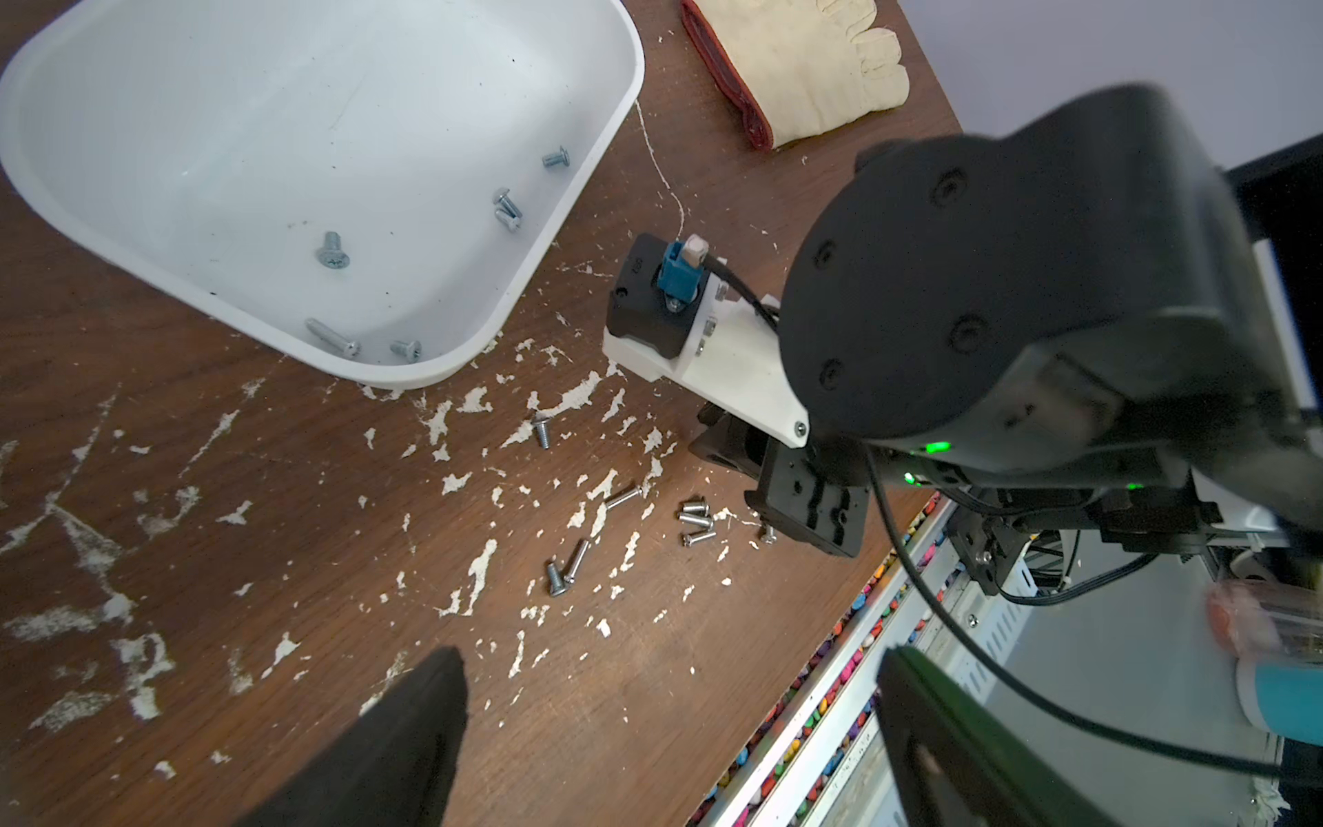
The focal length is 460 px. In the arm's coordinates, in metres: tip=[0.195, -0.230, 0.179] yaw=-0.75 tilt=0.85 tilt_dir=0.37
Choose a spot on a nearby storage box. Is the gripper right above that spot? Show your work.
Nearby storage box: pixel (180, 107)
Spot straight below the gripper: (523, 596)
Offset right in the picture ≈ -0.169 m
Offset up in the picture ≈ 0.201 m
Picture right, in the arm's axes = (cos(yaw), sin(yaw)) = (cos(-0.75), sin(-0.75)) = (0.732, -0.682)
Picture up, in the arm's axes = (-sin(yaw), cos(yaw)) = (0.682, 0.732)
Move = offset right * picture right + offset up * picture up = -0.169 * (0.732, -0.682) + 0.201 * (0.682, 0.732) = (0.013, 0.262) m
New position = tip + move = (0.195, -0.230) + (0.013, 0.262) = (0.208, 0.032) m
Length of the move = sqrt(0.013^2 + 0.262^2) = 0.262 m
Lined up (within 0.02 m)? 0.262 >= 0.02, so no
